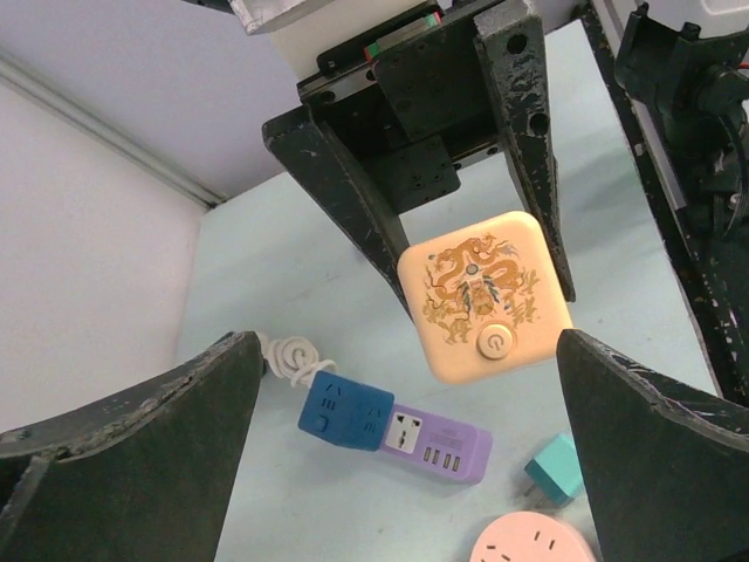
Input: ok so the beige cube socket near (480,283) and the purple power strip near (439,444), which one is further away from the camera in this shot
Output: purple power strip
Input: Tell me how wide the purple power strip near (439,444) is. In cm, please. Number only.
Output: 4.9
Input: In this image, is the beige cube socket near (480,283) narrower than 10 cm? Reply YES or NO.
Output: YES
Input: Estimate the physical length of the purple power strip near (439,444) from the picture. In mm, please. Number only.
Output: 103
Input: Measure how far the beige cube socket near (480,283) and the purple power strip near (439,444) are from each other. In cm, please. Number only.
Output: 31.2
